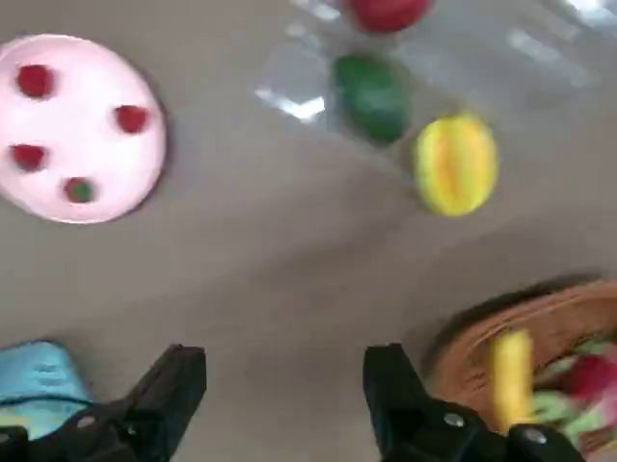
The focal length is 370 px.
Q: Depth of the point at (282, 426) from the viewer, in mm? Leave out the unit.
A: 529
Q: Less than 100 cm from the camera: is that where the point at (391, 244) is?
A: yes
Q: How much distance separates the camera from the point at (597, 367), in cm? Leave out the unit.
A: 44.9
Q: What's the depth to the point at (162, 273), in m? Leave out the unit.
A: 0.467
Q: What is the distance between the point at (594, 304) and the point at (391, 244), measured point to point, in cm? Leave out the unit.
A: 27.4
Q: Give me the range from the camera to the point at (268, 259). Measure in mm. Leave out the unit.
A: 470
